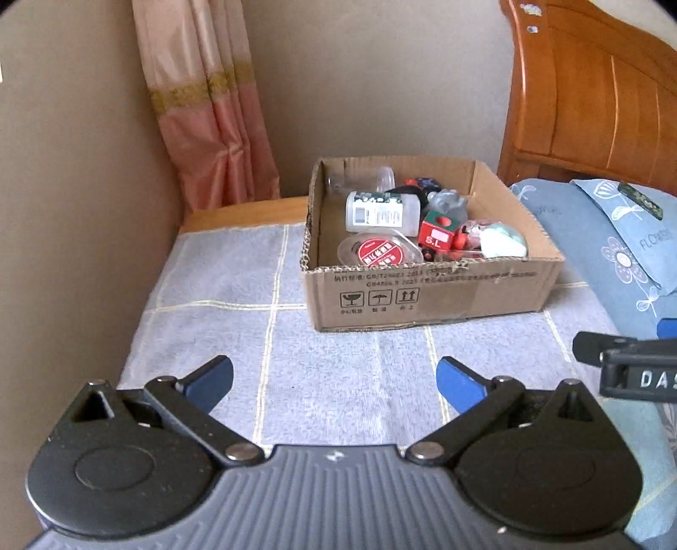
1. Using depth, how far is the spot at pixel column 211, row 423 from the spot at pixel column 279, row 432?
Approximately 181mm
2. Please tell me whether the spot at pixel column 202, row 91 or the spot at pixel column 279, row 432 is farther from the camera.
The spot at pixel column 202, row 91
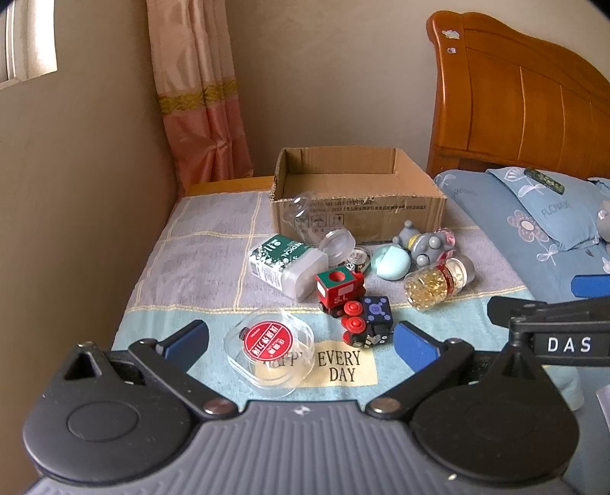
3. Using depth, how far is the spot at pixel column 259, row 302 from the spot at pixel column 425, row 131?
Approximately 1016mm
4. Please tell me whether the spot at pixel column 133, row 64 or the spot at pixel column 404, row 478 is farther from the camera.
The spot at pixel column 133, row 64
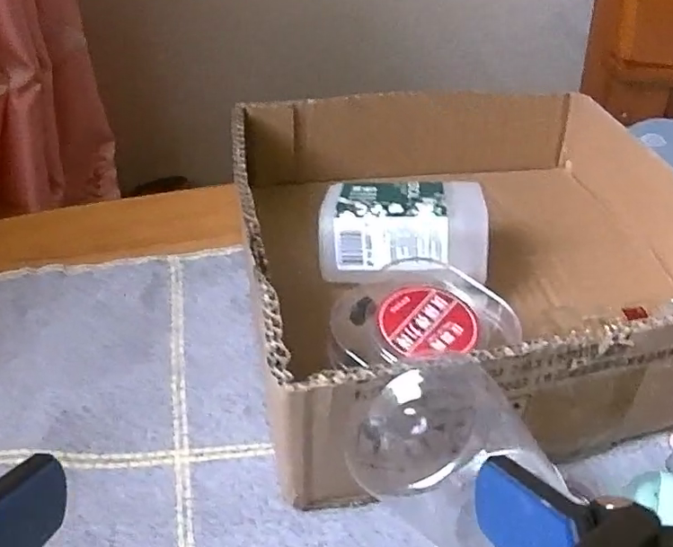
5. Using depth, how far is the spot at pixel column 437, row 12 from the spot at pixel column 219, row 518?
Approximately 837mm
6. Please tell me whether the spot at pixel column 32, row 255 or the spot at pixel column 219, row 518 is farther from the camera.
The spot at pixel column 32, row 255
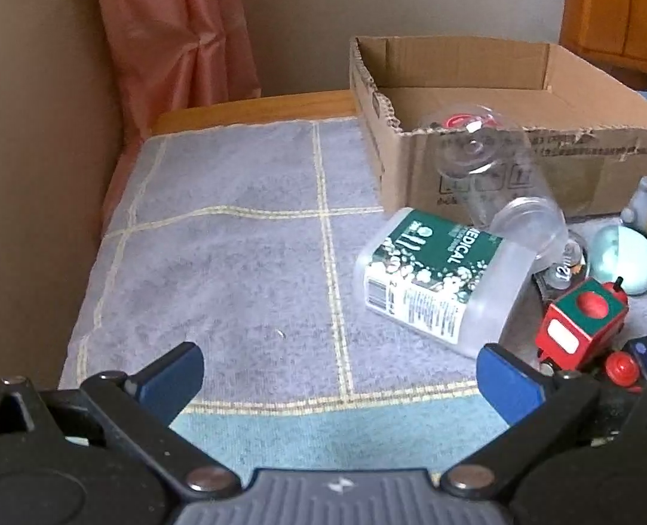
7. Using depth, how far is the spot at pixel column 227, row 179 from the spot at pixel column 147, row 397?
Approximately 262mm
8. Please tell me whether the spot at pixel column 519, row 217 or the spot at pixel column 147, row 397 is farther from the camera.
The spot at pixel column 519, row 217
